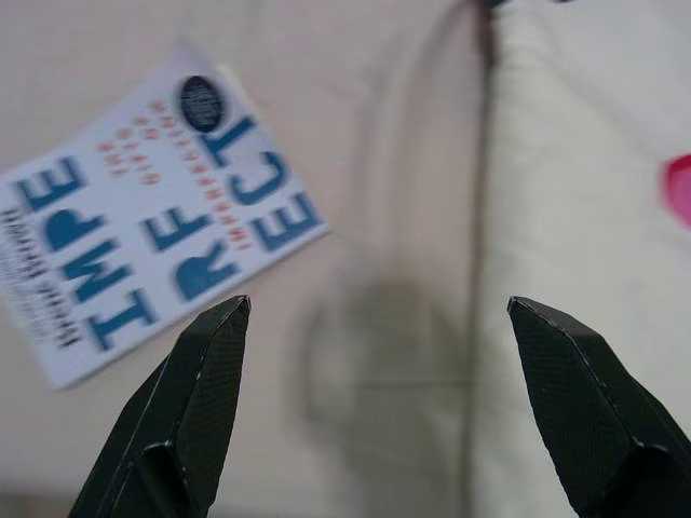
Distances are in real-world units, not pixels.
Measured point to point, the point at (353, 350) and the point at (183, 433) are 194 millimetres apart.
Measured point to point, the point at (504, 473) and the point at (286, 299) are 150 millimetres apart.
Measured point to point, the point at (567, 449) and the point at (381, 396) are 171 millimetres apart.
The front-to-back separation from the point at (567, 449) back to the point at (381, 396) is 163 millimetres.
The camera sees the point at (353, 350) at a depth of 257 millimetres.
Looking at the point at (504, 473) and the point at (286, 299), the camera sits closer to the point at (504, 473).
